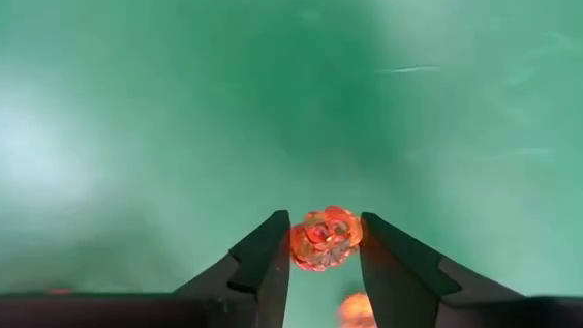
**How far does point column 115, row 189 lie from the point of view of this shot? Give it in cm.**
14.2 centimeters

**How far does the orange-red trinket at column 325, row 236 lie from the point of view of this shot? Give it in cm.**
8.8 centimeters

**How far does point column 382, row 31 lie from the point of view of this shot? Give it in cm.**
10.6 centimeters

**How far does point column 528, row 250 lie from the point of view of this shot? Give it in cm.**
13.4 centimeters

